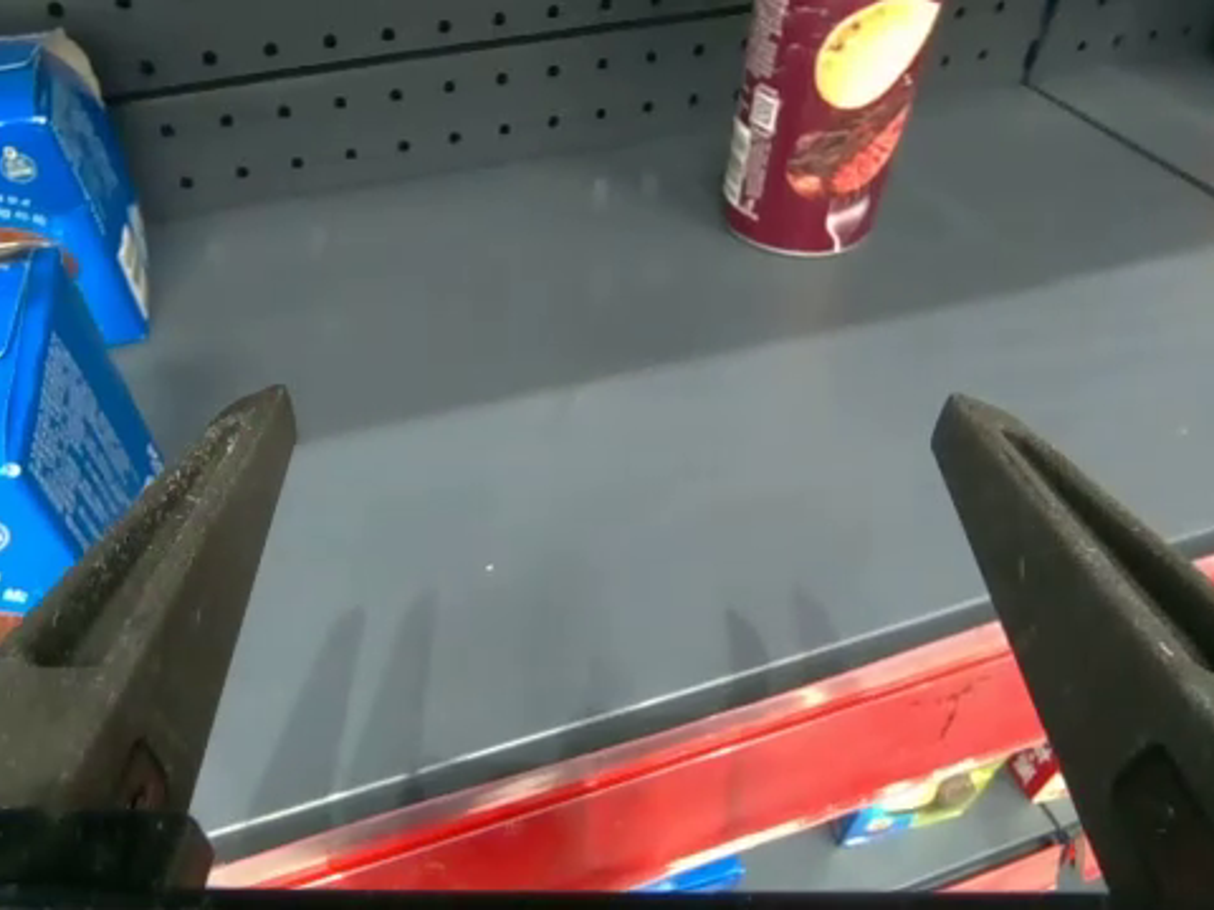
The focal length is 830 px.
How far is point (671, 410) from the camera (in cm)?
27.1
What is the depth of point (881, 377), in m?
0.282
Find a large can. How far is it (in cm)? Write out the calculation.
Location: (833, 49)
Edges: (740, 100), (898, 135)
Size in the image = √((898 - 740)² + (135 - 100)²) = 162 px
True size ≈ 5.8 cm
Distance from the camera = focal length · true size / size in the image = 830 · 5.8 / 162 = 29.7 cm
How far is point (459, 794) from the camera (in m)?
0.188
